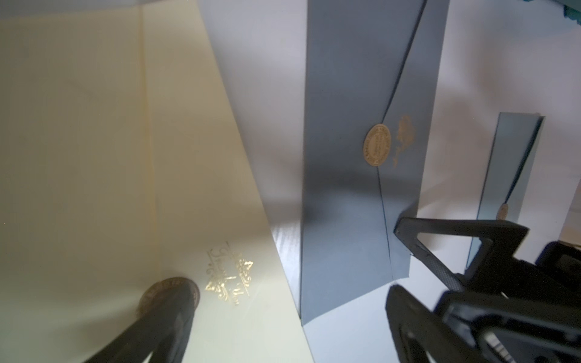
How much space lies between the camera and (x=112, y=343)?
0.061 metres

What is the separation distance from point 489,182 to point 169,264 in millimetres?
303

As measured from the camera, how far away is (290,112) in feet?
0.342

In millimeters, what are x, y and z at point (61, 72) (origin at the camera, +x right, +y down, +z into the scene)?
(-75, -34, 67)

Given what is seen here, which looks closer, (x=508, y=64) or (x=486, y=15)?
(x=486, y=15)

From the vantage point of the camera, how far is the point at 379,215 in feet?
0.494

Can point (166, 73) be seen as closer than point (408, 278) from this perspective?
Yes

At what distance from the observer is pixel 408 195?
0.161 meters

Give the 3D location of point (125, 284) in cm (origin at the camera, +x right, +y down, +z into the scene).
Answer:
(-7.1, 4.2, 8.8)

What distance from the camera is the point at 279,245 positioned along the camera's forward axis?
0.118m

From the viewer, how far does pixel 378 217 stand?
150 millimetres

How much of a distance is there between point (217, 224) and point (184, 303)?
0.111 ft

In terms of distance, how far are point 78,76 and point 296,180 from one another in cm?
9.4

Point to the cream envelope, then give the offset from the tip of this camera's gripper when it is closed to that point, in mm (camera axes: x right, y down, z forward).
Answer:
(205, 188), offset (-39, -47, -1)

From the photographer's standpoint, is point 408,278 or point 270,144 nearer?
point 270,144

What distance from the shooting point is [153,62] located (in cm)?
7.7

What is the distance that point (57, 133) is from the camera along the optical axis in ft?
0.227

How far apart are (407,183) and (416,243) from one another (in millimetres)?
49
